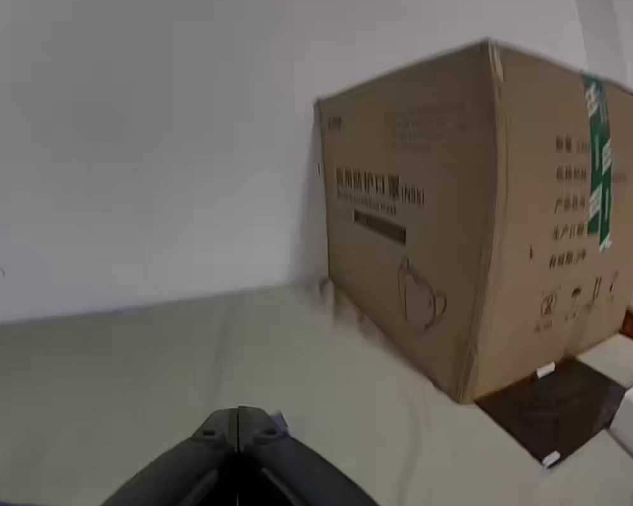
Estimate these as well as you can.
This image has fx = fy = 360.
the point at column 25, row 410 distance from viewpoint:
17 in
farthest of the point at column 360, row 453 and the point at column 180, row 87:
the point at column 180, row 87
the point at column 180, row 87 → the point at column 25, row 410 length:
31 in
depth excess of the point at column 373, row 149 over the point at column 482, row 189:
10 in
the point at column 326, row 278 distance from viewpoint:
41 in
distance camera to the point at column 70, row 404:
18 in
